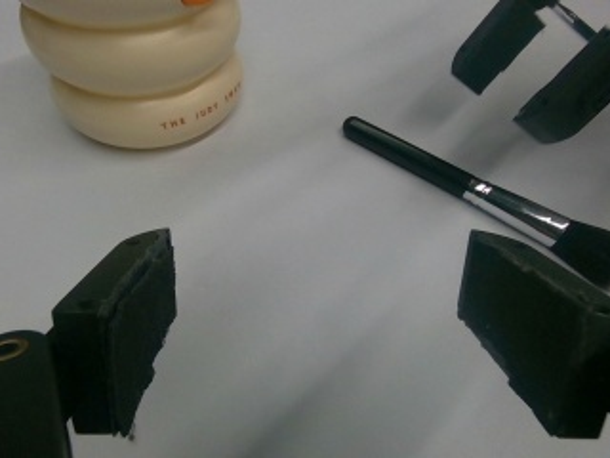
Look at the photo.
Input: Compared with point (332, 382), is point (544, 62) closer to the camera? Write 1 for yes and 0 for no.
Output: 0
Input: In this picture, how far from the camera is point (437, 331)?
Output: In this image, the depth of point (437, 331) is roughly 174mm.
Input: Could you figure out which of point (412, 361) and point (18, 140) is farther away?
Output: Comparing point (18, 140) and point (412, 361), the more distant object is point (18, 140).
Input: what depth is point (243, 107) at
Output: Seen from the camera, point (243, 107) lies at a depth of 249mm.
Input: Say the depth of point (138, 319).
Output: Point (138, 319) appears at a camera distance of 75mm.
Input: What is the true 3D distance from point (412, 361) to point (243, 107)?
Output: As the crow flies, point (412, 361) to point (243, 107) is 171mm.
